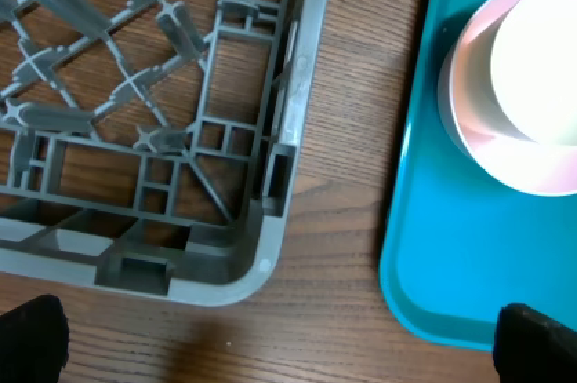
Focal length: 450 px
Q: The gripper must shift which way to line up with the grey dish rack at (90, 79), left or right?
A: Horizontally, the grey dish rack at (90, 79) is offset from the gripper to the left.
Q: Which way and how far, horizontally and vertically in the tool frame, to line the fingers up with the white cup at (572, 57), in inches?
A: The sideways and vertical offset from the gripper's axis to the white cup at (572, 57) is 5 inches to the right and 1 inch up.
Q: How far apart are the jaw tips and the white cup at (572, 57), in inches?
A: The distance separating the white cup at (572, 57) from the fingertips is 7 inches.
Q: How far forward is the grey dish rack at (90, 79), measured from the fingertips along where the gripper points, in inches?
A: Only counting the approach direction, the grey dish rack at (90, 79) is forward of the fingertip plane by 8 inches.
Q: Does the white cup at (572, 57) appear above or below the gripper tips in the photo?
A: The white cup at (572, 57) appears above the gripper tips in the photo.
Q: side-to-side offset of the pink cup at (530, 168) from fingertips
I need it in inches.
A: The arm's lateral step to align the jaws with the pink cup at (530, 168) is 5 inches to the right.
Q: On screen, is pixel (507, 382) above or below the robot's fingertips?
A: In the photo, pixel (507, 382) is below the robot's fingertips.
